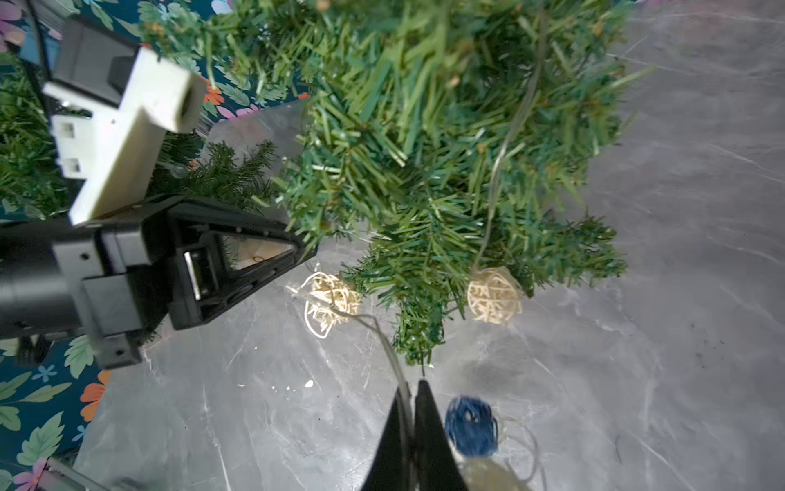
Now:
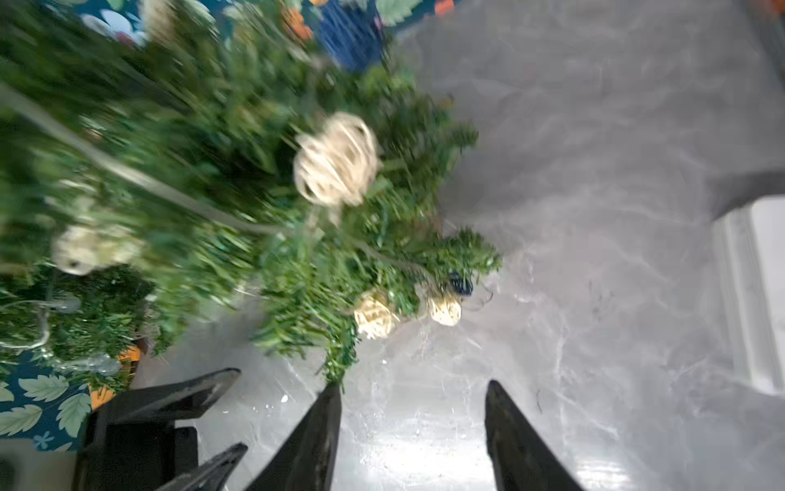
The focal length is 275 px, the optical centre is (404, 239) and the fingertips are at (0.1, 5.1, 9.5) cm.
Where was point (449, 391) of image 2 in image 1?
[504, 414]
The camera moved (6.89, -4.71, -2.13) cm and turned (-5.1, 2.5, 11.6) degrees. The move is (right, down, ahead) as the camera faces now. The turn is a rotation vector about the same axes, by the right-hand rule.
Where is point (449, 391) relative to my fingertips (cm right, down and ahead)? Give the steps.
Match in image 1: (504, 414)
Lens distortion: small
Without the rotation = (504, 414) rotated by (5.1, -2.5, -11.6) degrees = (515, 358)
Shift in x = 515 - 449 = 66 px
Pixels from centre = 515 - 404 = 111 px
Depth = (focal length × move right - pixels from centre × move ahead) / shift = (275 × 6.89 - 111 × (-2.13)) / 66 = (1894.75 - (-236.43)) / 66 = 2131.18 / 66 = 32.3 cm
Right of the camera ≈ 5.2 cm
Down from the camera ≈ 16.8 cm
Offset = (right, down, depth) - fingertips = (5.2, 16.8, 32.3) - (0.1, 5.1, 9.5) = (5.1, 11.7, 22.8) cm
If I closed now, would that point be between the fingertips? no
